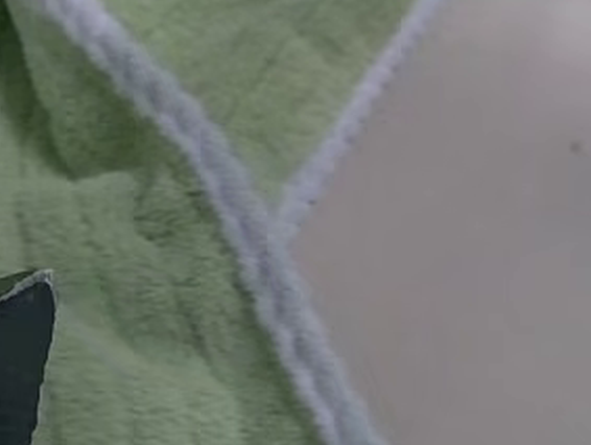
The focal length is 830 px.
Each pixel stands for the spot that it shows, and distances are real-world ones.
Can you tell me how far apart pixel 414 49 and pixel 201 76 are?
6.7cm

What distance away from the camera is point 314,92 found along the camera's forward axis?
0.745ft

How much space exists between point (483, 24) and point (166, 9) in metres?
0.10

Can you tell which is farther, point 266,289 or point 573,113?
point 573,113

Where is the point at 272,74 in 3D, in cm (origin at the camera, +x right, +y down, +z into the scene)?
(-0.6, -4.1, 23.0)

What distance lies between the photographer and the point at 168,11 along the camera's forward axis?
0.814 ft

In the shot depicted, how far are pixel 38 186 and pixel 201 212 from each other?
0.04 metres

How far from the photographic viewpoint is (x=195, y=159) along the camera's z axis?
193 millimetres

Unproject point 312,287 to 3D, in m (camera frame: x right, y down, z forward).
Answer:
(0.004, 0.014, 0.178)

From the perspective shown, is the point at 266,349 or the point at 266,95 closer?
the point at 266,349

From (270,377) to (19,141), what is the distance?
87 millimetres

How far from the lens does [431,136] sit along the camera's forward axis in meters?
0.22

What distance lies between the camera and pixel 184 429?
14.9 centimetres

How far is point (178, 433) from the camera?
5.86 inches

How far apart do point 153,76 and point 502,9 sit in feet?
0.44

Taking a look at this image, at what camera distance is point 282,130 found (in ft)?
0.70

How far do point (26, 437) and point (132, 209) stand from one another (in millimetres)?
96

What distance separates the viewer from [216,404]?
154 mm

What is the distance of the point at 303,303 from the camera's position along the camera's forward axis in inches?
6.58

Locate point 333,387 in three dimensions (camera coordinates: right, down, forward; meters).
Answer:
(0.007, 0.032, 0.157)

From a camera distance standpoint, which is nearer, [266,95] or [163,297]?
[163,297]
